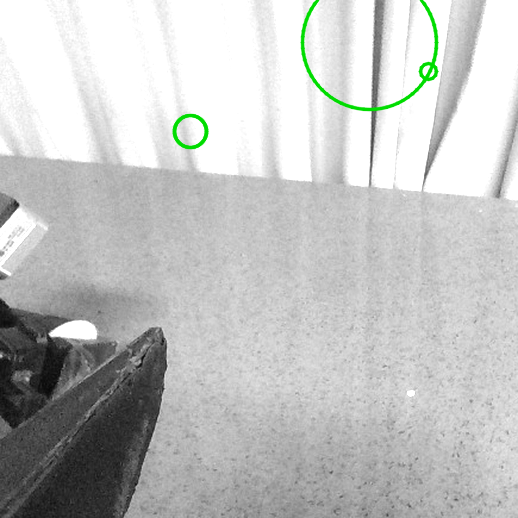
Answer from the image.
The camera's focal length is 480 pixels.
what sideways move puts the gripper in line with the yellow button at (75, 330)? left: 181 mm
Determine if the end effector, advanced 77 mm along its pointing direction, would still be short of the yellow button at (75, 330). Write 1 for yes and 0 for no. 1
